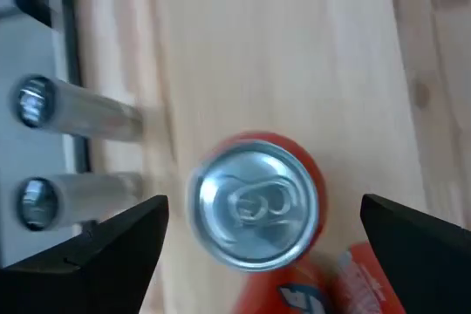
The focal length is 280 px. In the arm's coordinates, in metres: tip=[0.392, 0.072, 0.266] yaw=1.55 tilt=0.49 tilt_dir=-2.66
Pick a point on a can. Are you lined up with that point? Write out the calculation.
Can: at (58, 107)
Spot straight below the gripper: (270, 206)
Offset right in the picture ≈ -0.224 m
Offset up in the picture ≈ 0.082 m
Picture right, in the arm's axes = (cos(yaw), sin(yaw)) = (cos(1.55), sin(1.55)) = (0.021, 1.000)
Picture up, in the arm's axes = (-sin(yaw), cos(yaw)) = (-1.000, 0.021)
Move = offset right · picture right + offset up · picture up = -0.224 · (0.021, 1.000) + 0.082 · (-1.000, 0.021) = (-0.087, -0.222) m
Goal = tip + move = (0.392, 0.072) + (-0.087, -0.222) = (0.305, -0.150) m
Distance to move = √((-0.087)² + (-0.222)²) = 0.238 m
Lined up (within 0.02 m)? 0.238 ≥ 0.02, so no
